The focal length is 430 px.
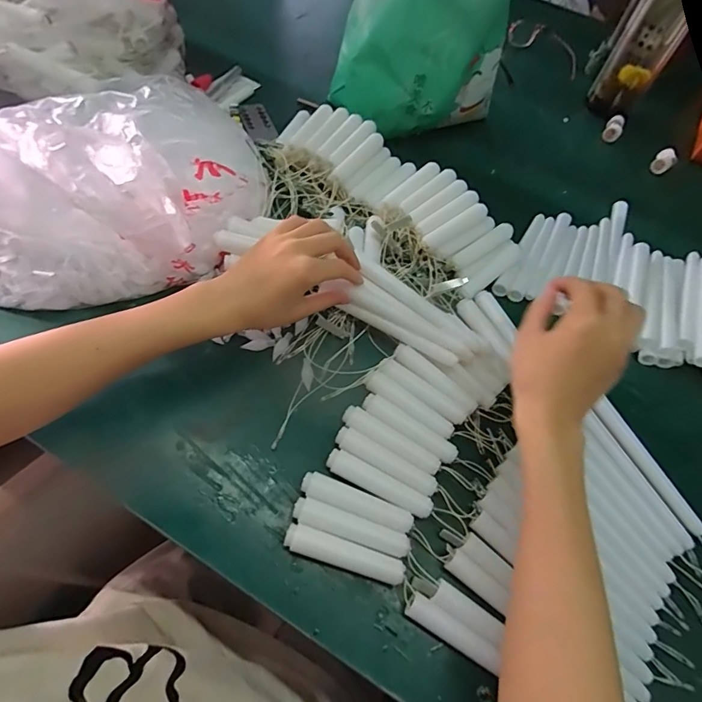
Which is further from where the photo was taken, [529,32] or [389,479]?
[529,32]

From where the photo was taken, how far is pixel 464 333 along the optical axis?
410 millimetres

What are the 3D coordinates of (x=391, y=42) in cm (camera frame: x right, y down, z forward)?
(4.8, -36.7, 51.6)

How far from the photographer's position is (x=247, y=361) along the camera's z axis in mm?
405

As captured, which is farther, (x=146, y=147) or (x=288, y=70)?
(x=288, y=70)

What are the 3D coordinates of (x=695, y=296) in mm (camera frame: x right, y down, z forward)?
(371, -59, 468)

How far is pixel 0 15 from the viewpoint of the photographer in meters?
0.487

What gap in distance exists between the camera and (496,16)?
1.545 feet

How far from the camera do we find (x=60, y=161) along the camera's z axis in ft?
0.928

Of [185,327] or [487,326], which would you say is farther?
[487,326]

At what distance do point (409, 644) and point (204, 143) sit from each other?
483 mm

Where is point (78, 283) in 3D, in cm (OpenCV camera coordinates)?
(-25.8, -6.3, 41.1)

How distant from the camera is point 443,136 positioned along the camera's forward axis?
63.3 centimetres

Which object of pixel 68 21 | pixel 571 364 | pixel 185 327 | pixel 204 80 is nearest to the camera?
pixel 571 364

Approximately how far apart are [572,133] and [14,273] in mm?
749

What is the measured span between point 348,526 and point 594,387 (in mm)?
201

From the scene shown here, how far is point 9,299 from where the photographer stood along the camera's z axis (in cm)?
40.2

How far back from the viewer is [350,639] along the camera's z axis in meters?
0.301

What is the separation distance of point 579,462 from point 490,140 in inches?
20.25

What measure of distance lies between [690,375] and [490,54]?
17.41 inches

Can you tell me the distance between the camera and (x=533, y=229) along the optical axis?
529mm

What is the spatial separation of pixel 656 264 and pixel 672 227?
5.28 inches

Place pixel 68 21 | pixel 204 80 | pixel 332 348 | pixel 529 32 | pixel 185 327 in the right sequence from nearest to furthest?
pixel 185 327 < pixel 332 348 < pixel 68 21 < pixel 204 80 < pixel 529 32
